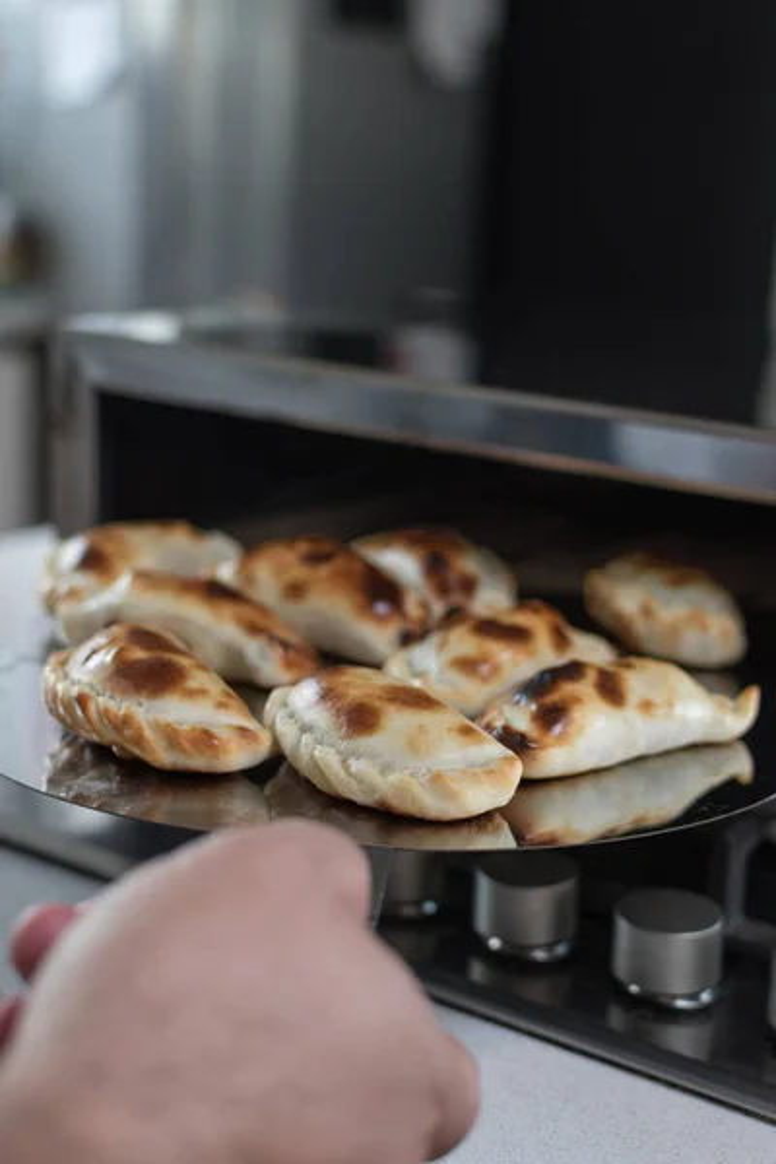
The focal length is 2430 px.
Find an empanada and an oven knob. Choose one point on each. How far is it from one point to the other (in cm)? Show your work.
Empanada: pixel (614, 716), depth ~ 94.3 cm
Oven knob: pixel (668, 947), depth ~ 97.5 cm
Offset in the image plane ~ 9.7 cm
Depth offset = 97.5 - 94.3 = 3.2 cm
Total distance = sqrt(offset in the image plane**2 + depth offset**2) = sqrt(9.7**2 + 3.2**2) = 10.2 cm
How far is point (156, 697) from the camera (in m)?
0.928
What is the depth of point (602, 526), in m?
1.211
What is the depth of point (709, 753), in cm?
96.6
